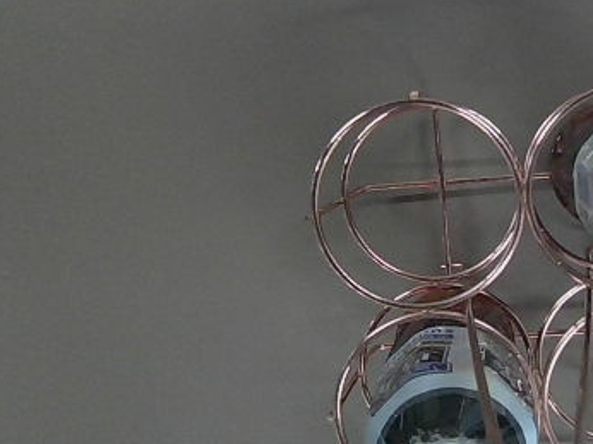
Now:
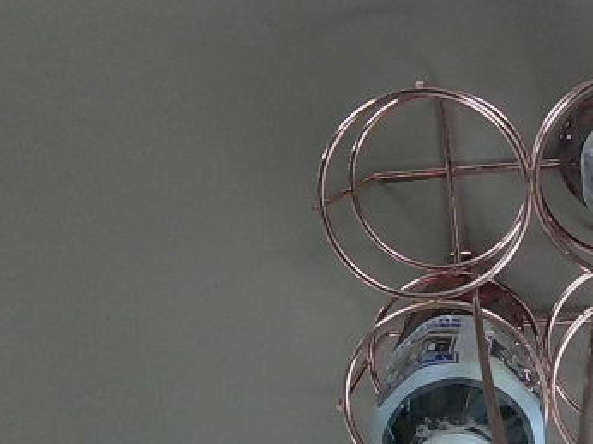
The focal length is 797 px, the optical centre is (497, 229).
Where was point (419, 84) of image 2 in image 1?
[412, 95]
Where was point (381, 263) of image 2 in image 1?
[373, 273]
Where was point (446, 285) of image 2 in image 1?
[438, 296]
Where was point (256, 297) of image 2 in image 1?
[245, 309]
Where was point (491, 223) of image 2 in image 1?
[482, 235]
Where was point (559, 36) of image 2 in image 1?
[551, 49]
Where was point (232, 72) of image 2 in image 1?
[221, 83]
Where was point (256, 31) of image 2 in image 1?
[246, 42]
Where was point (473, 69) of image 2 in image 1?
[466, 81]
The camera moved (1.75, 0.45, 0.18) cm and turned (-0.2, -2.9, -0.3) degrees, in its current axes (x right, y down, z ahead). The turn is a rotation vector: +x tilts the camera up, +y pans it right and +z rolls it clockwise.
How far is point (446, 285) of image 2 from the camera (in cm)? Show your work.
Match in image 1: (438, 296)
Lens distortion: small
Without the rotation = (438, 296) rotated by (0.2, 2.9, 0.3) degrees = (478, 293)
Disparity in x = 478 - 446 = 32 px
Pixels from centre = 478 - 497 = -19 px
Depth = (focal length * move right - pixels from centre * move ahead) / disparity = (797 * 1.75 - (-19) * 0.18) / 32 = (1394.75 - (-3.42)) / 32 = 1398.17 / 32 = 43.7 cm
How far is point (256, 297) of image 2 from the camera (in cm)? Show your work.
Match in image 1: (245, 309)
Lens distortion: small
Without the rotation = (245, 309) rotated by (0.2, 2.9, 0.3) degrees = (288, 304)
Disparity in x = 288 - 256 = 32 px
Pixels from centre = 288 - 497 = -209 px
Depth = (focal length * move right - pixels from centre * move ahead) / disparity = (797 * 1.75 - (-209) * 0.18) / 32 = (1394.75 - (-37.62)) / 32 = 1432.37 / 32 = 44.8 cm
